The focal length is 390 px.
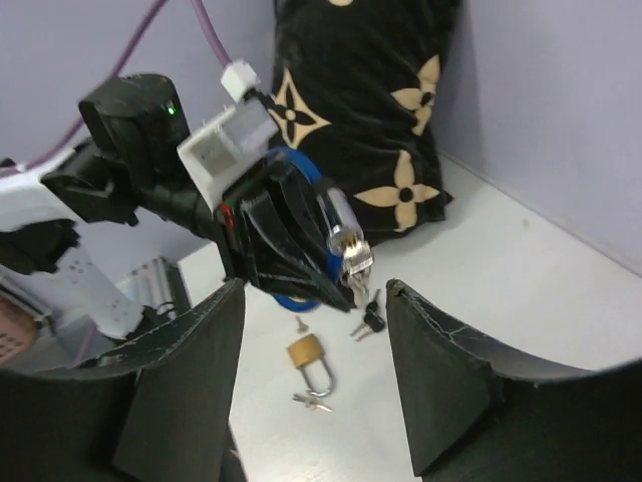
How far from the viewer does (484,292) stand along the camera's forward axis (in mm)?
693

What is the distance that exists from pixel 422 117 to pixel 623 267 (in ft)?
1.397

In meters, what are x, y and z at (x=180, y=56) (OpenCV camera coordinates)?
(-0.282, -0.372, 0.779)

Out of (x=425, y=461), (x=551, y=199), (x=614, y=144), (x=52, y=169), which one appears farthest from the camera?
(x=551, y=199)

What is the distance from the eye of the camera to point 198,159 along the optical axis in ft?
0.781

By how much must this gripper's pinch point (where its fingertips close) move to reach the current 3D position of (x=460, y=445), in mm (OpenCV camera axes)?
(28, 22, -76)

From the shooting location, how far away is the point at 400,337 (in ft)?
0.401

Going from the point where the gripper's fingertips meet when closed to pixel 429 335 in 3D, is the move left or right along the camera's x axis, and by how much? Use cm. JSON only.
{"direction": "right", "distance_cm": 2.7}

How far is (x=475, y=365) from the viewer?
0.071 metres

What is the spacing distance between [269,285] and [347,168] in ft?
1.439

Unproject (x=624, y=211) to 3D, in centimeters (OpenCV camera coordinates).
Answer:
(47.1, -4.8, 60.1)

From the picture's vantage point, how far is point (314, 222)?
0.305 metres

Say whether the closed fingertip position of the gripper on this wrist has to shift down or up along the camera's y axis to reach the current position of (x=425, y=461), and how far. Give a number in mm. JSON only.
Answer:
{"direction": "down", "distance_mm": 37}

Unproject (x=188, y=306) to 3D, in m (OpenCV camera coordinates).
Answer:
(-0.300, 0.146, 0.885)

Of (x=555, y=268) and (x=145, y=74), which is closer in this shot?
(x=145, y=74)

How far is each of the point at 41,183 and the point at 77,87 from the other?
0.504m

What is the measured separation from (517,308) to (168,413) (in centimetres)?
69.0

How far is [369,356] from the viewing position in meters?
0.673

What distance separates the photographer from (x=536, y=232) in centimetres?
74.3

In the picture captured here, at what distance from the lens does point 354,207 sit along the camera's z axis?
735 mm

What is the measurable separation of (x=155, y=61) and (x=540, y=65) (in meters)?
0.690

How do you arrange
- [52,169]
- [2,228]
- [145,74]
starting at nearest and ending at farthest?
[145,74] < [52,169] < [2,228]

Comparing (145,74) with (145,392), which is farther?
(145,74)

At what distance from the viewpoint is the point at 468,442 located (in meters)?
0.070

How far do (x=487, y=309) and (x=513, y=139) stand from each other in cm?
32.6

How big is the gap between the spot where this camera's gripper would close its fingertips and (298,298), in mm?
180

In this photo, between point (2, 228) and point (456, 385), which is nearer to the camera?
point (456, 385)
